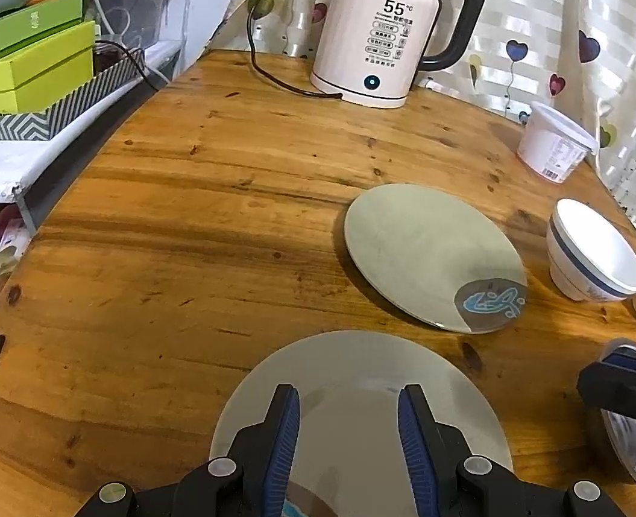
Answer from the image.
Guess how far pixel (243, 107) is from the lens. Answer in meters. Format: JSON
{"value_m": 0.404}
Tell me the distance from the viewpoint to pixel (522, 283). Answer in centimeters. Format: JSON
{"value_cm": 25.5}
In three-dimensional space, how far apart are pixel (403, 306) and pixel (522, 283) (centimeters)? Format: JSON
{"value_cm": 11.3}
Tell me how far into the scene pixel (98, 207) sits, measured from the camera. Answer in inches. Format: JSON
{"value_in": 10.1}
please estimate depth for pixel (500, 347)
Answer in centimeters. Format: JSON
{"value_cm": 23.4}
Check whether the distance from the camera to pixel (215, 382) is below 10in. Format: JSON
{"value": true}
